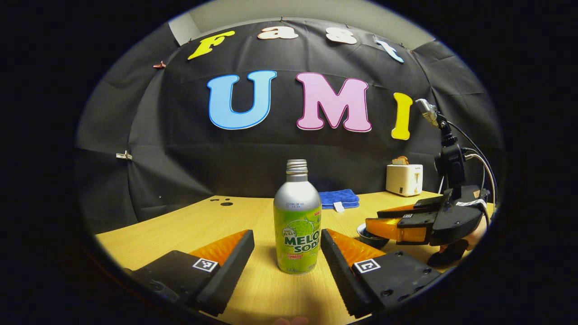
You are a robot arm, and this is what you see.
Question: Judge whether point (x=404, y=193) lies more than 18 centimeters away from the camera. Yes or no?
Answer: yes

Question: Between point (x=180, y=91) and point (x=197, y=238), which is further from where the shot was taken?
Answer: I'd go with point (x=180, y=91).

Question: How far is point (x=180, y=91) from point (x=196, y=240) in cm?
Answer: Just about 72.4 centimeters.

